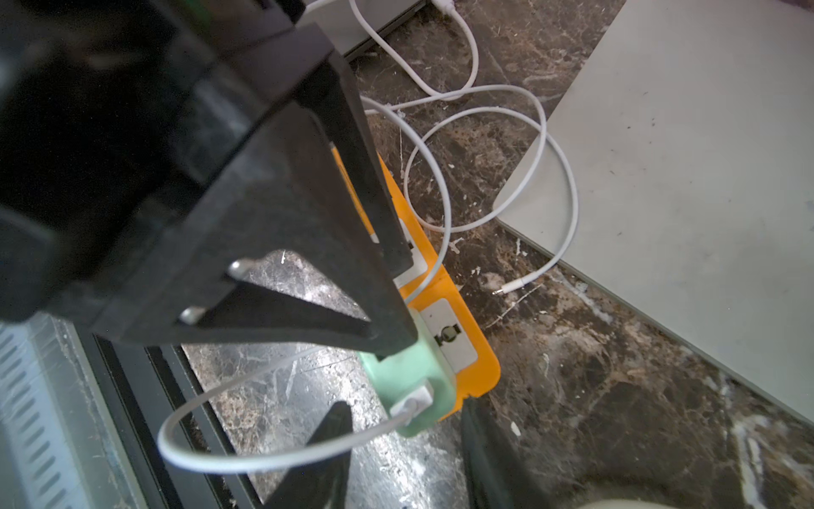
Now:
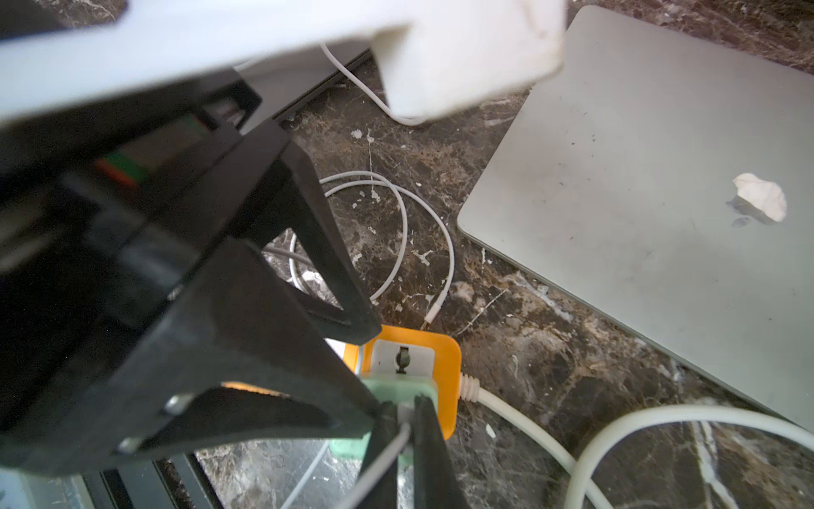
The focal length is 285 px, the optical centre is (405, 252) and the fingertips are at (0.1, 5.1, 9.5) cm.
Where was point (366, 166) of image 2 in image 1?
[395, 144]
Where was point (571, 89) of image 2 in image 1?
[631, 64]
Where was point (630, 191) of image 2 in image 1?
[691, 184]
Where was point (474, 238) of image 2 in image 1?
[509, 227]
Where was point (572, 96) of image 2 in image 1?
[631, 72]
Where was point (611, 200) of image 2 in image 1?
[668, 194]
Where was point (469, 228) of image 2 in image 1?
[504, 216]
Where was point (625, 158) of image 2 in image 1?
[689, 146]
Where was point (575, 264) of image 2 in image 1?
[620, 262]
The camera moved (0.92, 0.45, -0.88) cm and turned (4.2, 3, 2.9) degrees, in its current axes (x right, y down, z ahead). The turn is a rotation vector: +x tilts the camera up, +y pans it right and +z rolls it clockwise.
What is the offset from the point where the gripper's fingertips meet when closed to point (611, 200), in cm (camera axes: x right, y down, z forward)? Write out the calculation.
Same point in image 1: (668, 194)
Lens distortion: small
Without the rotation = (668, 194) rotated by (-4.2, -3, -2.9) degrees = (636, 205)
Disparity in x = 636 - 611 = 25 px
Pixels from centre = 636 - 405 = 231 px
Depth = (focal length × move right - pixels from centre × move ahead) / disparity = (285 × 0.92 - 231 × (-0.88)) / 25 = (262.2 - (-203.28)) / 25 = 465.48 / 25 = 18.6 cm
Right of the camera ≈ 13.5 cm
Down from the camera ≈ -3.1 cm
Offset = (right, down, depth) - fingertips = (13.5, -3.1, 18.6) - (0.1, 5.1, 9.5) = (13.4, -8.2, 9.1) cm
Between the fingers? no
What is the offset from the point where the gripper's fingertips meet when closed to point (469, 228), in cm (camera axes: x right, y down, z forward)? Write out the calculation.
Same point in image 1: (504, 216)
Lens distortion: small
Without the rotation = (504, 216) rotated by (-4.2, -3, -2.9) degrees = (486, 233)
Disparity in x = 486 - 469 = 17 px
Pixels from centre = 486 - 405 = 81 px
Depth = (focal length × move right - pixels from centre × move ahead) / disparity = (285 × 0.92 - 81 × (-0.88)) / 17 = (262.2 - (-71.28)) / 17 = 333.48 / 17 = 19.6 cm
Right of the camera ≈ 4.4 cm
Down from the camera ≈ -1.5 cm
Offset = (right, down, depth) - fingertips = (4.4, -1.5, 19.6) - (0.1, 5.1, 9.5) = (4.3, -6.6, 10.1) cm
Between the fingers? no
